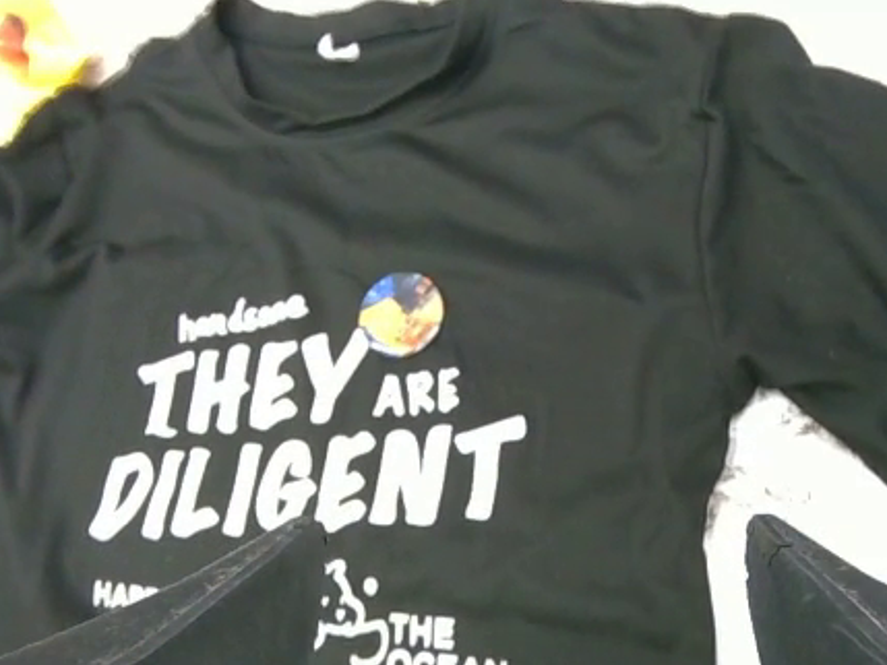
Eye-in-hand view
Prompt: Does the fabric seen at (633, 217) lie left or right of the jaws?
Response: right

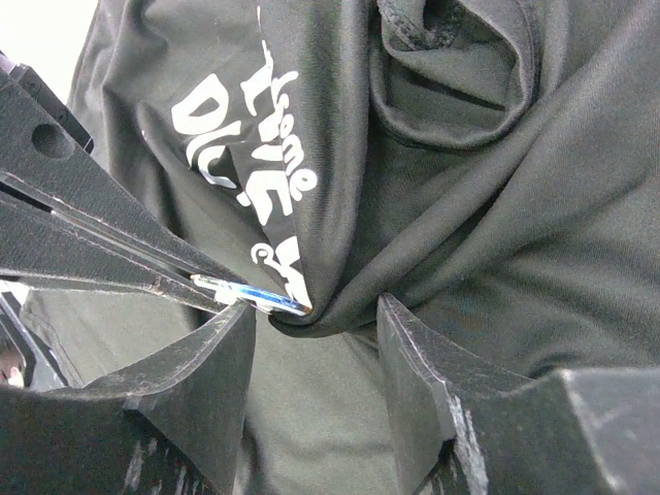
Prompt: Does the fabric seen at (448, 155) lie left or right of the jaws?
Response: right

